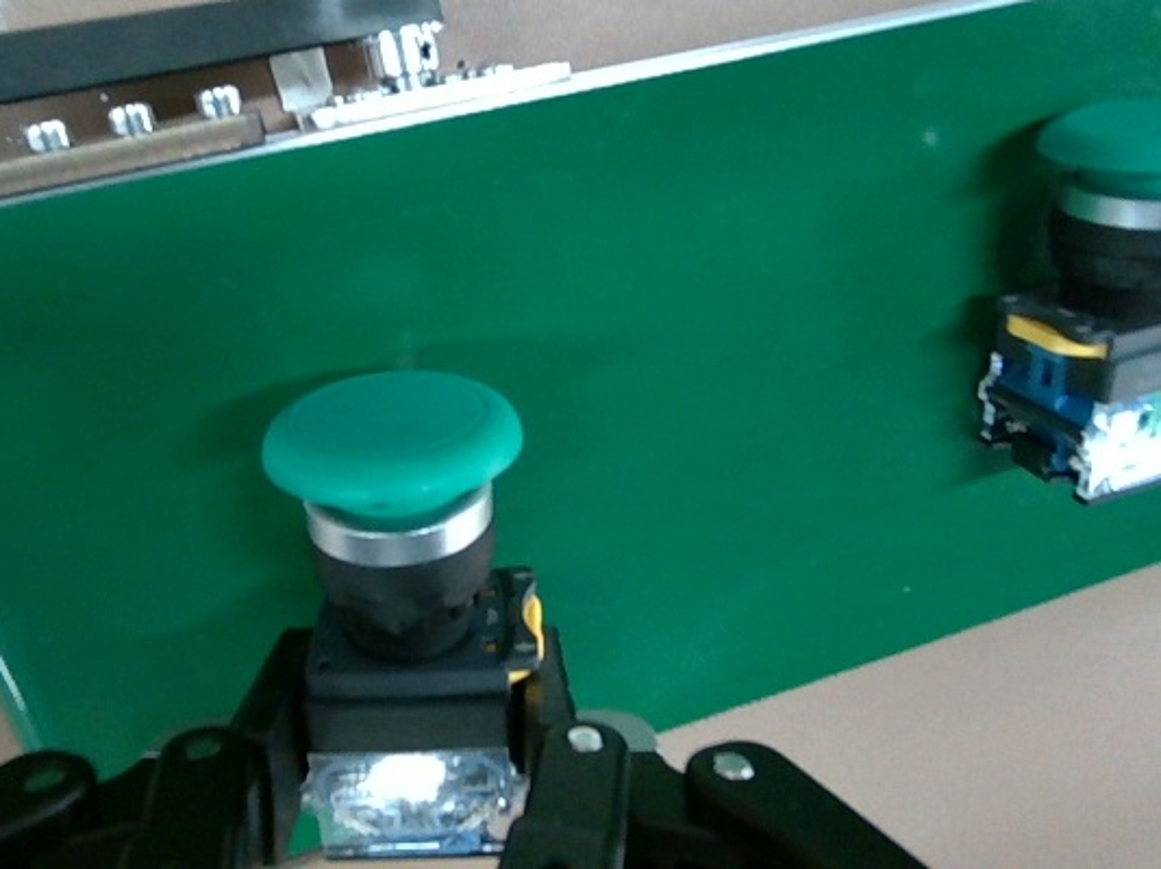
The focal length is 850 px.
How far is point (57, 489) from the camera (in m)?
0.15
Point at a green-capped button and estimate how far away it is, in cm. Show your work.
Position in the image: (381, 446)
Edges: (264, 450), (518, 450)
Span in pixels = 518 - 264 = 254 px
Physical span ≈ 3.8 cm
Depth = focal length * physical span / span in pixels = 850 * 3.8 / 254 = 12.7 cm
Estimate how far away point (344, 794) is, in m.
0.13
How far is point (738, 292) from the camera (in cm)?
16.7
